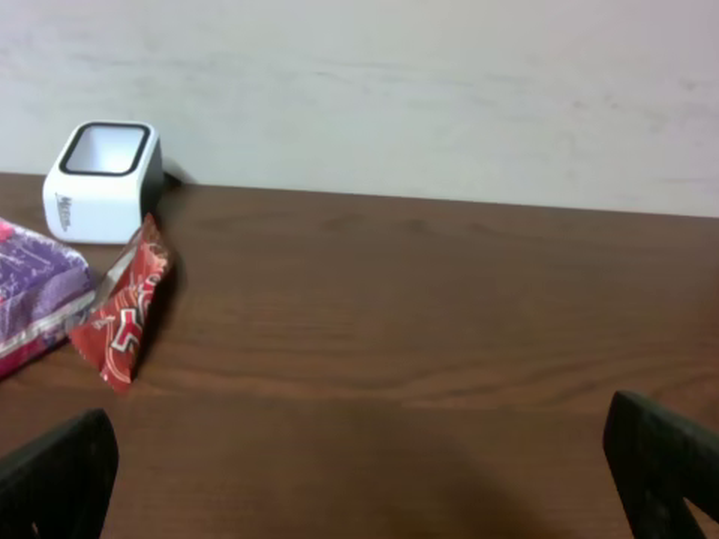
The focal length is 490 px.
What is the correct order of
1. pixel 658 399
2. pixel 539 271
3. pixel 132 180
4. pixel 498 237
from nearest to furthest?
pixel 658 399, pixel 132 180, pixel 539 271, pixel 498 237

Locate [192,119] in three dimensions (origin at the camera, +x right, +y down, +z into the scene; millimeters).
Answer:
(-196, -176, 563)

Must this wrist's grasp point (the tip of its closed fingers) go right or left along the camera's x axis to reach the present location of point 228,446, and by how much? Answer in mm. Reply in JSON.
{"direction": "left", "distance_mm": 75}

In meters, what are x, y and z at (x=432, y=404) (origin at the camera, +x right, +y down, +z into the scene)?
(0.048, 0.090, 0.324)

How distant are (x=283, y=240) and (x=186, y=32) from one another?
251mm

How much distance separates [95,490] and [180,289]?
13.58 inches

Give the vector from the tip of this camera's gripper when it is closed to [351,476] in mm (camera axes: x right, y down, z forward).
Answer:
(-2, 82, 179)

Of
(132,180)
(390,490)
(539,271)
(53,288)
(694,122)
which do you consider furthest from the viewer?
(694,122)

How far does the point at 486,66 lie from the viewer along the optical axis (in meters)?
0.545

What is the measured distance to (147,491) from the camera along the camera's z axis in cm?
25.5

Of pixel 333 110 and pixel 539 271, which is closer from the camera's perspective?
pixel 539 271

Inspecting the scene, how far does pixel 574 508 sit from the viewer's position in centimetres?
26.8

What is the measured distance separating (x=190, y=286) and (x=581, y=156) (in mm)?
484

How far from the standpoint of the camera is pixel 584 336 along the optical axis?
40.3 centimetres

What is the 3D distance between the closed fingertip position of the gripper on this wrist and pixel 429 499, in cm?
19.8

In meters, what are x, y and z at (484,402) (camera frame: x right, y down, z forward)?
(0.085, 0.090, 0.331)

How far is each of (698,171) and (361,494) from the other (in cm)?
60.7

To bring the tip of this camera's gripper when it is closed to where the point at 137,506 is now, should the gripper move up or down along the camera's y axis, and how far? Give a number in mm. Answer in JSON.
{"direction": "down", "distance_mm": 88}

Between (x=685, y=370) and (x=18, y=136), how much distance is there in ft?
2.377

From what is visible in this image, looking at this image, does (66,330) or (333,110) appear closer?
(66,330)

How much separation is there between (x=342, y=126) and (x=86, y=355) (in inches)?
14.90

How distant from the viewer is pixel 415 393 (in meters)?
0.332

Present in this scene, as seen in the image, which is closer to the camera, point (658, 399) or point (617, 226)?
point (658, 399)

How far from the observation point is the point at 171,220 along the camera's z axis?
1.690 feet

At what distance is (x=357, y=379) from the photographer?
0.339 meters

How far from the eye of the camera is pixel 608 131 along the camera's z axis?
1.924 ft

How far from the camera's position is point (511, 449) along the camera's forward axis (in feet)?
0.979
